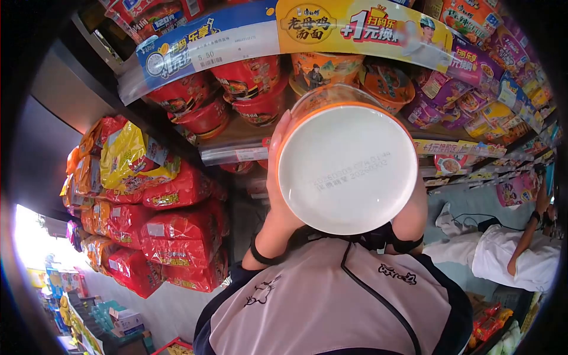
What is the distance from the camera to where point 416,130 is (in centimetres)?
37.1

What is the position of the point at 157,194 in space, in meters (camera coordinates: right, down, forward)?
(-0.360, 0.023, 0.391)

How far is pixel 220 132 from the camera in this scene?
0.395 metres

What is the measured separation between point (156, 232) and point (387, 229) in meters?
0.524

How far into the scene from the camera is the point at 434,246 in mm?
920

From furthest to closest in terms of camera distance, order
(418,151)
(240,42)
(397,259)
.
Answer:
(418,151), (397,259), (240,42)

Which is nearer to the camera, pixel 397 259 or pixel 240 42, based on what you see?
pixel 240 42

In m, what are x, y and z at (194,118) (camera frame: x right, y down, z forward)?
(-0.189, -0.131, 0.301)

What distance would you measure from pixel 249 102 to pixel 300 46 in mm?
169

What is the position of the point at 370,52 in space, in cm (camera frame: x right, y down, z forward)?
(8.1, -13.9, 13.8)

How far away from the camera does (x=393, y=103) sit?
0.294 m

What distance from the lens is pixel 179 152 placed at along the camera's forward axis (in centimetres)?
36.0

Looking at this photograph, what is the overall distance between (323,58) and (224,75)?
0.156 meters

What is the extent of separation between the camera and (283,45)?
0.454 feet

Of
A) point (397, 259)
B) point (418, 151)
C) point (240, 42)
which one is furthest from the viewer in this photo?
point (418, 151)

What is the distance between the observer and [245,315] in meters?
0.180

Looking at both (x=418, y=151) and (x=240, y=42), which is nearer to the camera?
(x=240, y=42)

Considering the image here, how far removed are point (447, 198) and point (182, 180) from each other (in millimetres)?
1933

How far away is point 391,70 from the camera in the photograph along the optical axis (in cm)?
29.9

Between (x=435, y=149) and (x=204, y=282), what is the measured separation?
0.747m

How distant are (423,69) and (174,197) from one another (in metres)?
0.646

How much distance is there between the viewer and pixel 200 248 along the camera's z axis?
1.197 feet
